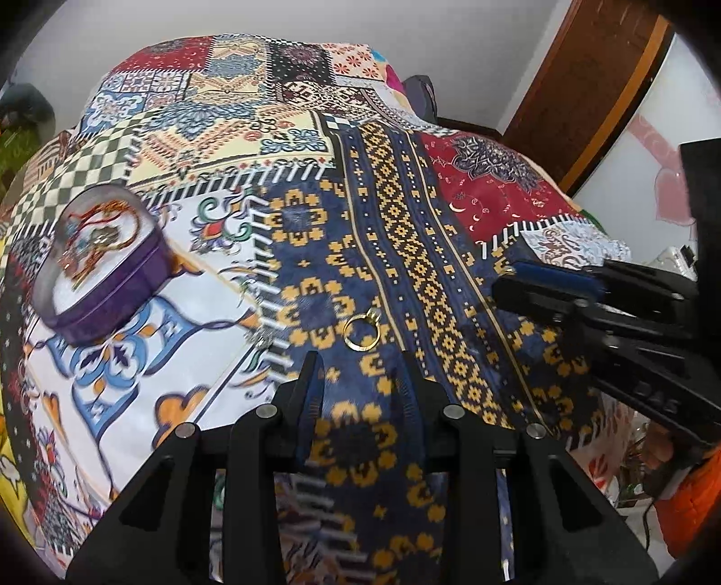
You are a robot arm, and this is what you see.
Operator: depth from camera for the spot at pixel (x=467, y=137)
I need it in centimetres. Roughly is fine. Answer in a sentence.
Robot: Along the camera's viewing axis, the spot at pixel (x=467, y=137) is 27 cm out.
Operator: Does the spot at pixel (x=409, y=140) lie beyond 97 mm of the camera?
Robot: Yes
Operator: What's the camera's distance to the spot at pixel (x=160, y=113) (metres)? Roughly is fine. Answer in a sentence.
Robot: The spot at pixel (x=160, y=113) is at a depth of 0.18 m.
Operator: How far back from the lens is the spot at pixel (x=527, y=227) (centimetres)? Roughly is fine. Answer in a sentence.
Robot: The distance between the lens and the spot at pixel (x=527, y=227) is 18 cm.
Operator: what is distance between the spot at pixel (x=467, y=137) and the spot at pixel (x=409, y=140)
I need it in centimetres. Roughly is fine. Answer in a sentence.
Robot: The actual distance between the spot at pixel (x=467, y=137) and the spot at pixel (x=409, y=140) is close to 10 cm.
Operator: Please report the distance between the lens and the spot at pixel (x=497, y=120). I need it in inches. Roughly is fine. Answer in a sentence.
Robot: The range from the camera to the spot at pixel (x=497, y=120) is 66 in.
